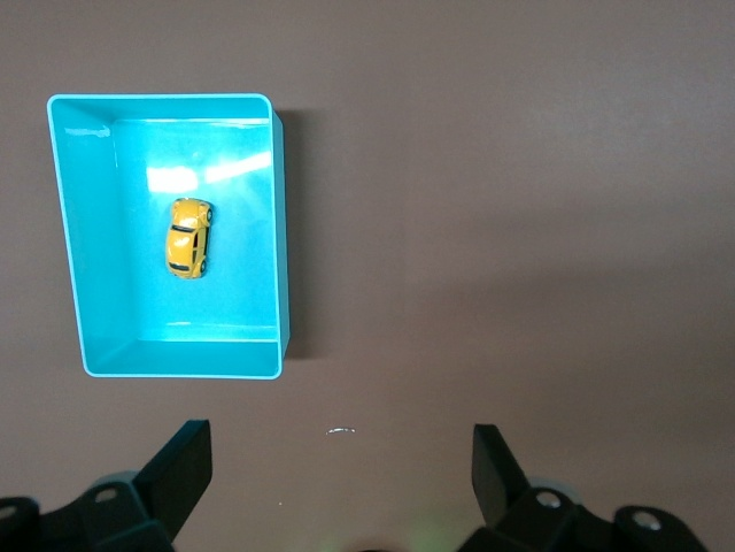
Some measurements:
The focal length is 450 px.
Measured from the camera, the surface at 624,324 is 24.4 inches away.
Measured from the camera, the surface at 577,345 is 24.7 inches away.
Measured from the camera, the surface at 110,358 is 22.3 inches away.
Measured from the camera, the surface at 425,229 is 23.4 inches away.
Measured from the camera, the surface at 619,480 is 26.4 inches away.
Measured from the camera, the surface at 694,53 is 21.5 inches away.
